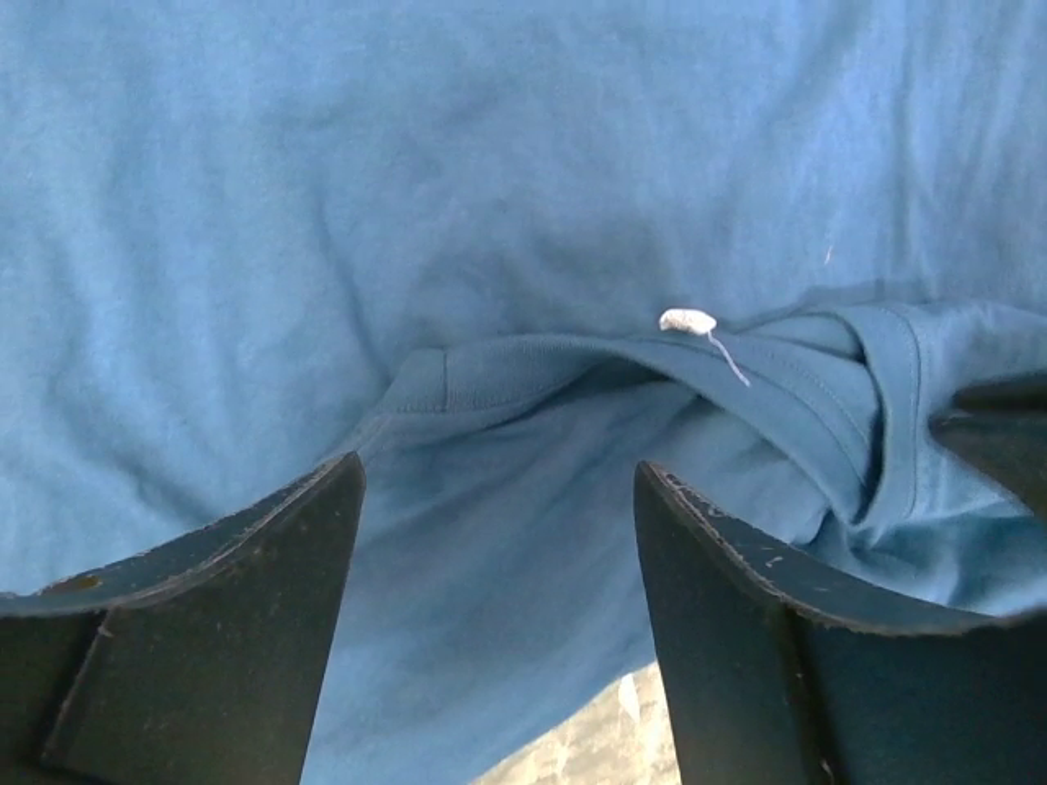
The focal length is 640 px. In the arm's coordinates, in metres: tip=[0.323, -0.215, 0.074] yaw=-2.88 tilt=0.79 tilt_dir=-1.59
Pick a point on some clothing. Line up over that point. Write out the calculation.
Clothing: at (398, 233)
Where the gripper would land: (459, 434)
Gap right in the image ≈ -0.018 m
Gap up in the image ≈ 0.061 m
Image right, in the arm's axes = (cos(yaw), sin(yaw)) = (cos(-2.88), sin(-2.88)) = (-0.966, -0.259)
Image up, in the arm's axes = (-sin(yaw), cos(yaw)) = (0.259, -0.966)
Move = gap right × image right + gap up × image up = -0.018 × (-0.966, -0.259) + 0.061 × (0.259, -0.966) = (0.033, -0.054) m
Goal = tip + move = (0.323, -0.215) + (0.033, -0.054) = (0.356, -0.269) m
Length of the move = √(0.033² + (-0.054)²) = 0.063 m
Lined up to begin with (within 0.02 m)? 0.063 ≥ 0.02, so no
